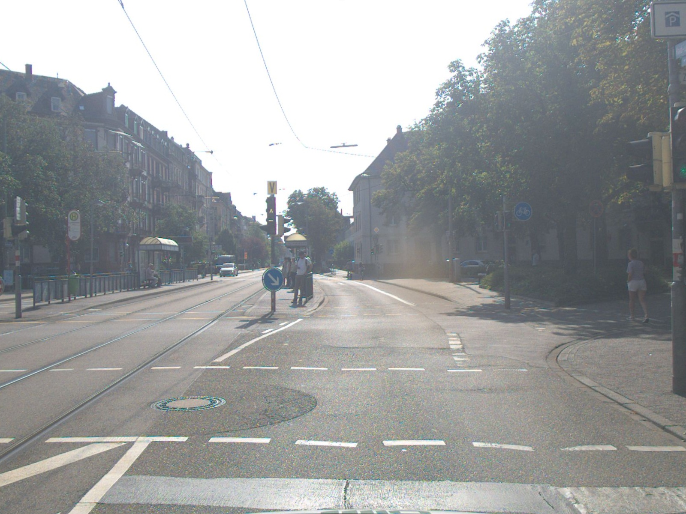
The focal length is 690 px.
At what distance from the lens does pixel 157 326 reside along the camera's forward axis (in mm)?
16957

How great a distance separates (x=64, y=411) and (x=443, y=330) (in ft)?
31.5

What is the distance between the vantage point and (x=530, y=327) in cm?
1535

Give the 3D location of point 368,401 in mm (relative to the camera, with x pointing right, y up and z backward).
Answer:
(279, -1491, -7496)

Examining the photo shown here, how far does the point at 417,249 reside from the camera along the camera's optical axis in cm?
7479

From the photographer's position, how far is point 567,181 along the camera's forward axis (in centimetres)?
2588

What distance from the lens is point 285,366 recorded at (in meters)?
9.94

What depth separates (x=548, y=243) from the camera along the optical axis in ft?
217

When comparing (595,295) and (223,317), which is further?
(595,295)

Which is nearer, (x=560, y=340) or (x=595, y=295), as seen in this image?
(x=560, y=340)

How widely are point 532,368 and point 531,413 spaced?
3.05 m

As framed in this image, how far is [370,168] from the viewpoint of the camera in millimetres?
76943

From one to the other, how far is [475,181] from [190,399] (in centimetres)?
2424

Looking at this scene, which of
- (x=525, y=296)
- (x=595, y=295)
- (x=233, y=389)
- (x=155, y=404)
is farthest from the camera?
(x=525, y=296)

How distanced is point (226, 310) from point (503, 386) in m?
14.8

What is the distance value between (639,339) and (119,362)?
9.15 metres

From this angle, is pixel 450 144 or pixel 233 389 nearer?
pixel 233 389

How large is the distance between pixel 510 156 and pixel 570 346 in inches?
595

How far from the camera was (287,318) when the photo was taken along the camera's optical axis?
1882cm

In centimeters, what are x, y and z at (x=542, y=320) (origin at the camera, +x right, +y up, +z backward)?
(491, -150, -1711)

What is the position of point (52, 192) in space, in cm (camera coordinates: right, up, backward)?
(-1935, 413, -4594)

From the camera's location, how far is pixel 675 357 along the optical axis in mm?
10130

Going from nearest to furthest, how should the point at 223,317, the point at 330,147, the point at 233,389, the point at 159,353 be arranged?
the point at 233,389 → the point at 159,353 → the point at 223,317 → the point at 330,147
